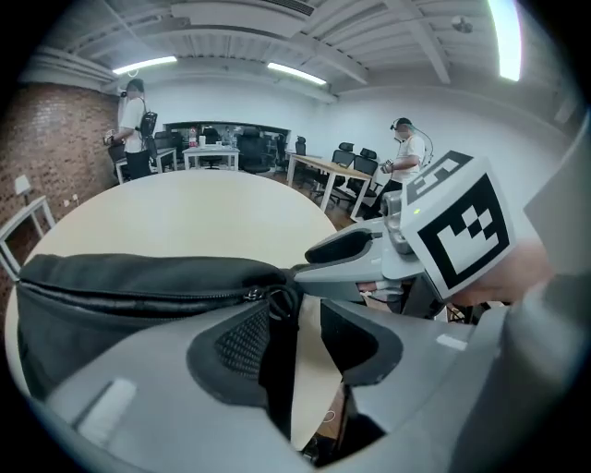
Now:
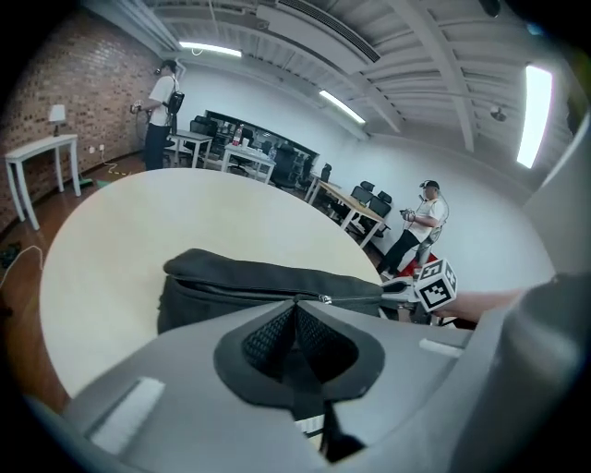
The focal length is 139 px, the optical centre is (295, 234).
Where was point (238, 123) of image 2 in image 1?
[199, 125]
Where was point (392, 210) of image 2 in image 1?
[381, 165]
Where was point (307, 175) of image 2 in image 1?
[282, 155]
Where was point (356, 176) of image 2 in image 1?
[334, 141]
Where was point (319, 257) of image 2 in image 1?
[222, 230]
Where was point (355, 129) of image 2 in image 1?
[321, 94]
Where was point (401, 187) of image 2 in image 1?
[382, 139]
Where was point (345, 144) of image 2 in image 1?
[315, 112]
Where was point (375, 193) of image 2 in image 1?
[357, 152]
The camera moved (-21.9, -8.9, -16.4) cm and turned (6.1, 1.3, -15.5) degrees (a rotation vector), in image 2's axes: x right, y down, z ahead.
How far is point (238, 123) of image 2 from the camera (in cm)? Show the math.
Same point in image 1: (199, 125)
Lens distortion: too large to triangulate
Depth ≈ 304.8 cm
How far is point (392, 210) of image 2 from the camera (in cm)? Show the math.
Same point in image 1: (381, 165)
Lens distortion: too large to triangulate
Depth ≈ 269.4 cm
